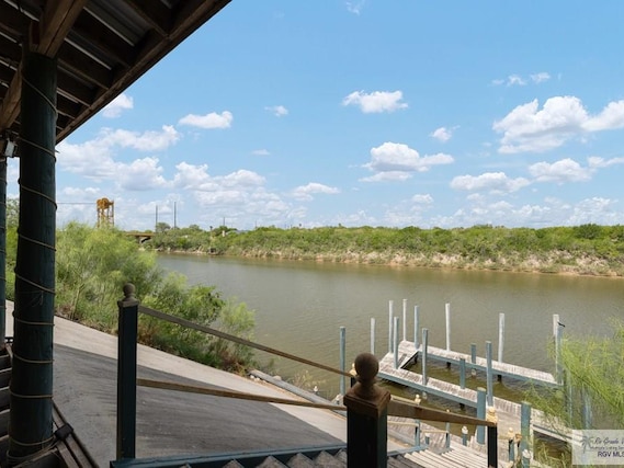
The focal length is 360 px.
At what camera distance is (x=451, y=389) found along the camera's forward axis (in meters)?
8.82

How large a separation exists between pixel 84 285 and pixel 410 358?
9184 mm

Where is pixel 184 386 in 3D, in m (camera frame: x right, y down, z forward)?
(-0.54, 0.64, 1.50)

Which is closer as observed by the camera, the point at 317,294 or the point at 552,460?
the point at 552,460

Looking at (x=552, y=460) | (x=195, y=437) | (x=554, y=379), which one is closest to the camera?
(x=195, y=437)

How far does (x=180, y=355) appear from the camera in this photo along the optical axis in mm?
7779

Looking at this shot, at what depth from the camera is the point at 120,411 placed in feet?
4.62

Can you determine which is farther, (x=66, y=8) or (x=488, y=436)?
(x=488, y=436)

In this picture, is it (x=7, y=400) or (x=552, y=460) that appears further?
(x=552, y=460)

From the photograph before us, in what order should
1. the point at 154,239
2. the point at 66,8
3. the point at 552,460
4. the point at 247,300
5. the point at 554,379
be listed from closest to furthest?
the point at 66,8 < the point at 552,460 < the point at 554,379 < the point at 247,300 < the point at 154,239

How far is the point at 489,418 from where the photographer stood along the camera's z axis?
18.9 feet

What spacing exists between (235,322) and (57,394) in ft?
25.3

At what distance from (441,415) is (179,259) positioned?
3425 cm

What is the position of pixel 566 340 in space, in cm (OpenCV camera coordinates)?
(461, 193, 665)

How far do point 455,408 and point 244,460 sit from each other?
8.34 m

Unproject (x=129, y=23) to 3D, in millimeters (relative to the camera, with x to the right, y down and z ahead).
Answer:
(-875, -1009, 1704)

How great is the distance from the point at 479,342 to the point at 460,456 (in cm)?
733

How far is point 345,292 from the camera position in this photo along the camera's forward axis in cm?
1858

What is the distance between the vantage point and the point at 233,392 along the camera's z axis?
1629 millimetres

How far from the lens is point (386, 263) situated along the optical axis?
35.8 metres

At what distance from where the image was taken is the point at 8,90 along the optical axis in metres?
2.15

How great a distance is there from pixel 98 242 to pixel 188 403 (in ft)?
26.8

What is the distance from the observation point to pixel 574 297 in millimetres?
17400
